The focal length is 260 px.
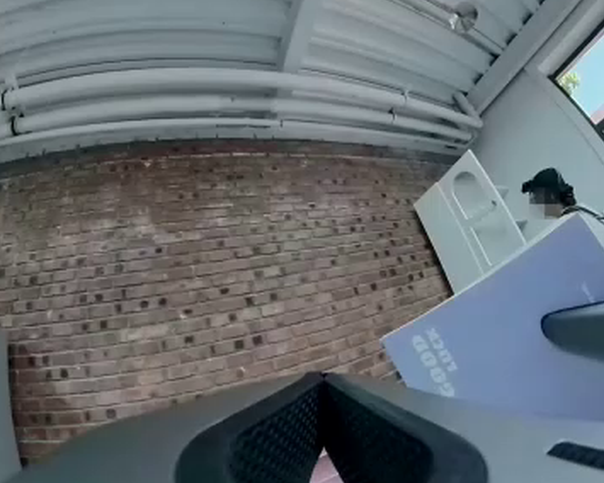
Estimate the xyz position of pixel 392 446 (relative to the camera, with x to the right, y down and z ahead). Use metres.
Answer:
(0.026, 0.063, 0.062)

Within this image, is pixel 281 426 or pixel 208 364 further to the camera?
pixel 208 364

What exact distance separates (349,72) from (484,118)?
4.830 feet

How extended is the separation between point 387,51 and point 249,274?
1.789 meters

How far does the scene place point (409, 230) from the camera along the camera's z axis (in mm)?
1594

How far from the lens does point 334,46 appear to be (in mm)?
1455

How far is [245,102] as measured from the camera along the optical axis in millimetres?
1306

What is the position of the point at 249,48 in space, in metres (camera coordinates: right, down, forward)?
(-0.340, -1.164, 1.345)

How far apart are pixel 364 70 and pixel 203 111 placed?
119.6cm

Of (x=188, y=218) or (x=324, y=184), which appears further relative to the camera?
(x=324, y=184)

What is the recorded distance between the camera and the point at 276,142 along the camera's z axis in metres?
1.616

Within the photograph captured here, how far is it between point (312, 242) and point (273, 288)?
1.082 feet

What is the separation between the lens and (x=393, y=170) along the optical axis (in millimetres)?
1840

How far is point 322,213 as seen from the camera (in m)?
1.448

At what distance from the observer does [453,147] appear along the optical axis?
7.413 ft

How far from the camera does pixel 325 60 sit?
5.038 ft

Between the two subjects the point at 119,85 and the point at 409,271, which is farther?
the point at 409,271

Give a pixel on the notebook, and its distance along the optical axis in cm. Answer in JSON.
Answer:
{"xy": [533, 332], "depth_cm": 16.5}
